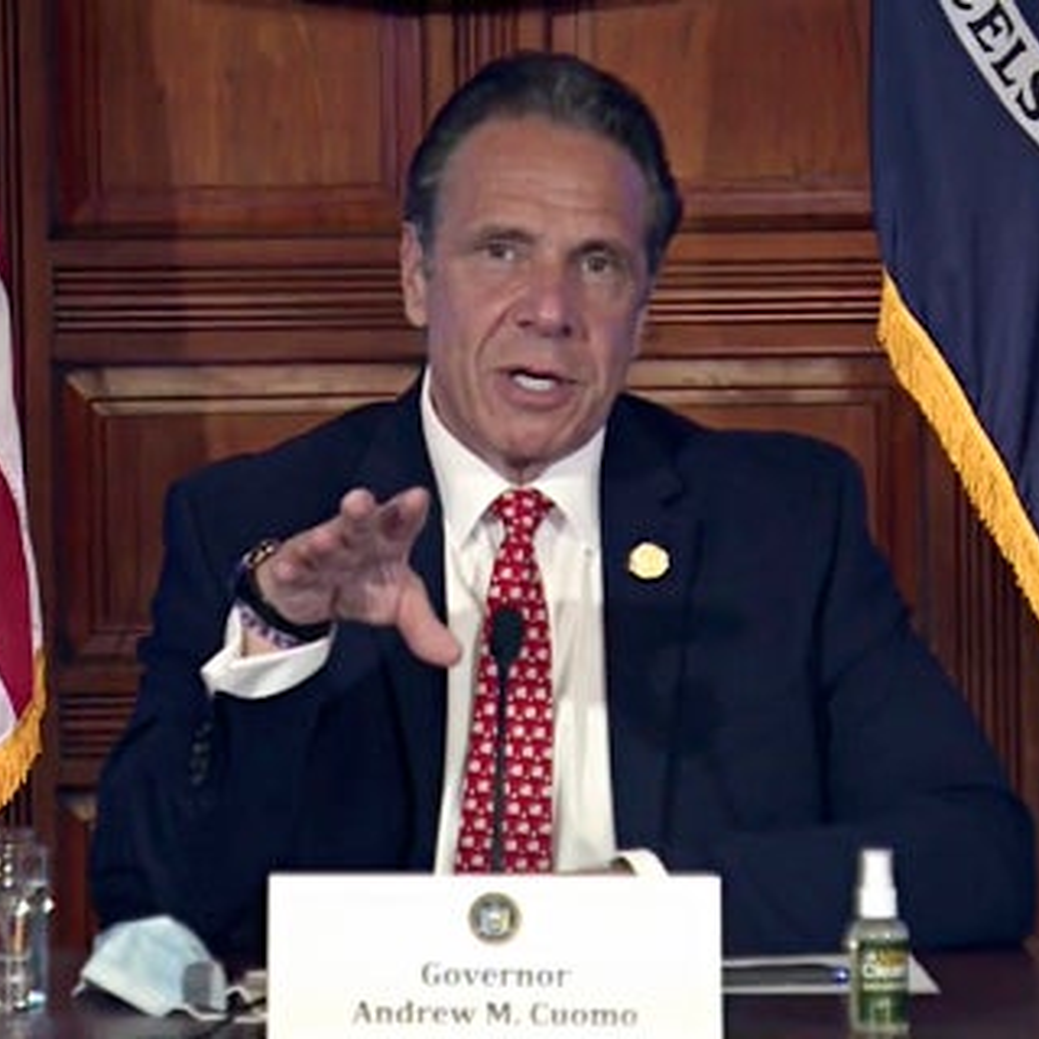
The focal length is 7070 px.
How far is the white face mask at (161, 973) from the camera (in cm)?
630.9
